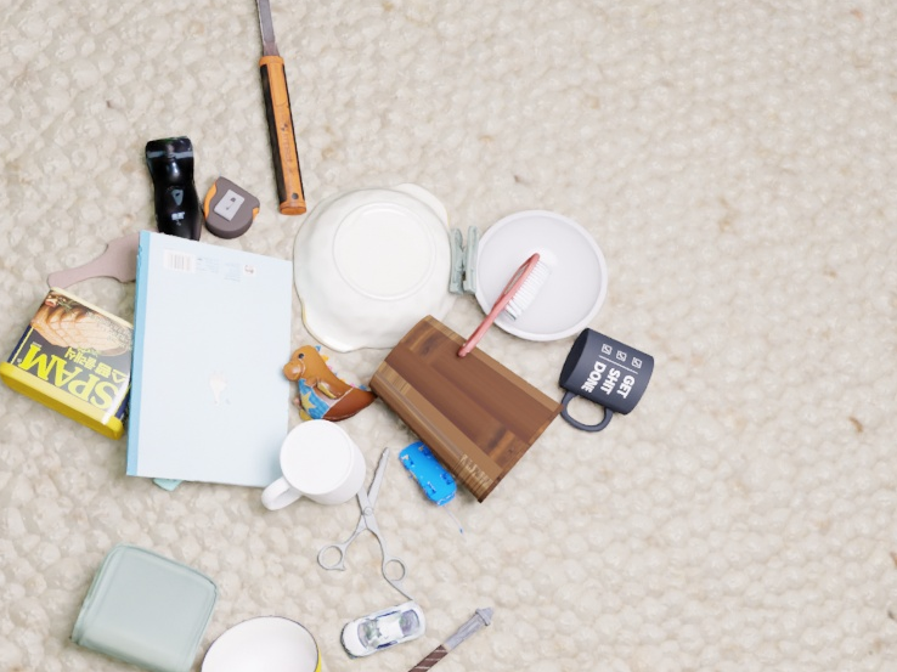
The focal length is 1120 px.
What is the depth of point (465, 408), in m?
1.09
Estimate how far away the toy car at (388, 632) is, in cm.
114.3
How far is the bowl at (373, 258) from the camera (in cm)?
121.1
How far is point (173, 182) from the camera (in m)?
1.17
